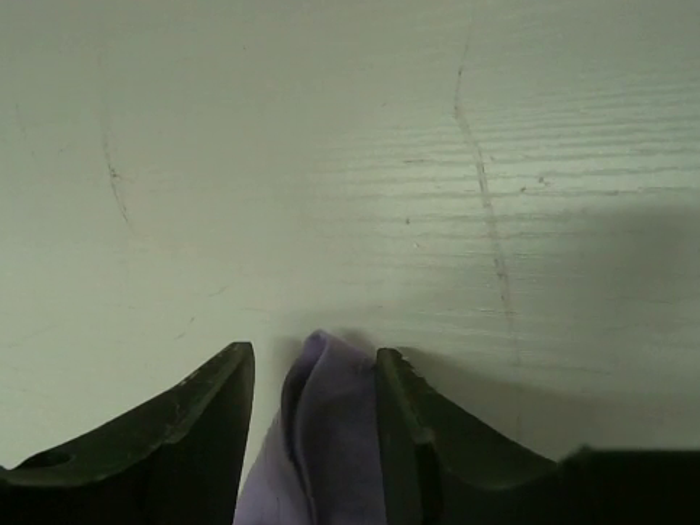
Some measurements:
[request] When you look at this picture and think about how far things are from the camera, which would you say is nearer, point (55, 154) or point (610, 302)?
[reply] point (610, 302)
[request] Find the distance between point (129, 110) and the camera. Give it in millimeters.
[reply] 183 millimetres
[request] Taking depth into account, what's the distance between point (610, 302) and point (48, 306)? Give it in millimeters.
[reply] 185 millimetres
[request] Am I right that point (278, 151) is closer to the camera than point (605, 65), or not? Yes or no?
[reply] no
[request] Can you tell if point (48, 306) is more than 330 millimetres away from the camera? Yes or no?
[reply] no
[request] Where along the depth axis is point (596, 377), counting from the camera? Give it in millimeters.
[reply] 131 millimetres
